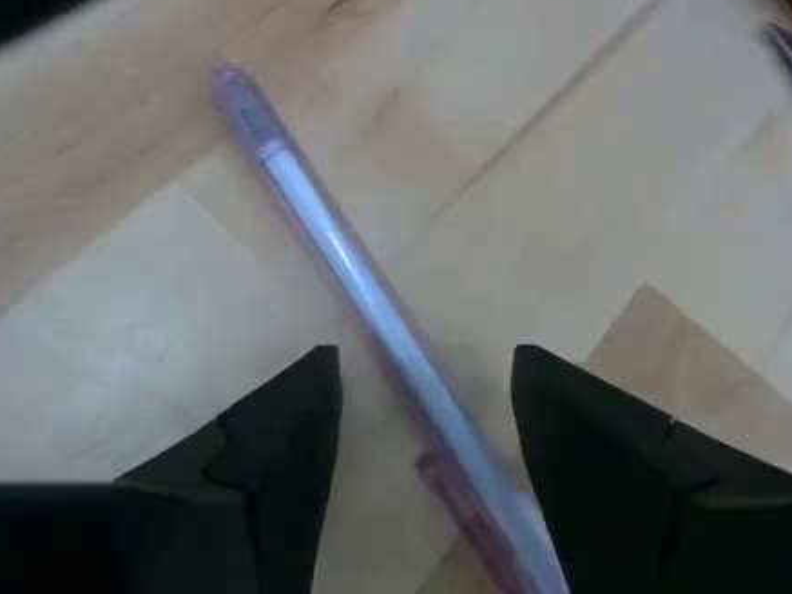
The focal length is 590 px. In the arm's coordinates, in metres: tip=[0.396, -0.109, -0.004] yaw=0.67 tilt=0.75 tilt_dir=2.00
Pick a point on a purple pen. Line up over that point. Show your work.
Purple pen: at (334, 239)
Where the gripper would land: (425, 378)
Offset right in the image: about -0.018 m
Offset up in the image: about 0.027 m
Image right, in the arm's axes = (cos(yaw), sin(yaw)) = (cos(0.67), sin(0.67)) = (0.784, 0.621)
Image up, in the arm's axes = (-sin(yaw), cos(yaw)) = (-0.621, 0.784)
Move = offset right * image right + offset up * image up = -0.018 * (0.784, 0.621) + 0.027 * (-0.621, 0.784) = (-0.031, 0.010) m
Goal = tip + move = (0.396, -0.109) + (-0.031, 0.010) = (0.365, -0.099) m
Length of the move = sqrt((-0.031)^2 + 0.010^2) = 0.033 m
Lined up before the move (within 0.02 m)? 0.033 >= 0.02, so no
